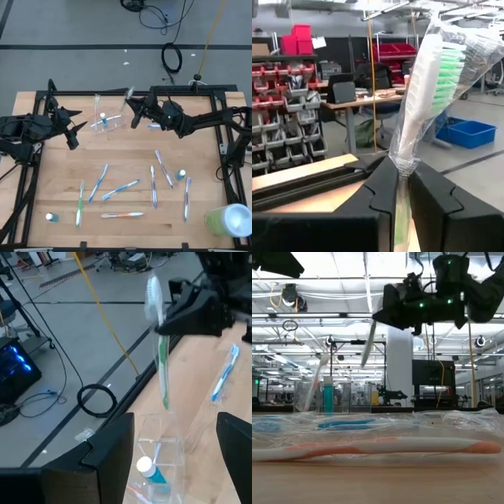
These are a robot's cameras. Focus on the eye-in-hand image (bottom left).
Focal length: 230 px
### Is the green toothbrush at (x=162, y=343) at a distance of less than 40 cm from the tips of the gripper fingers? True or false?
true

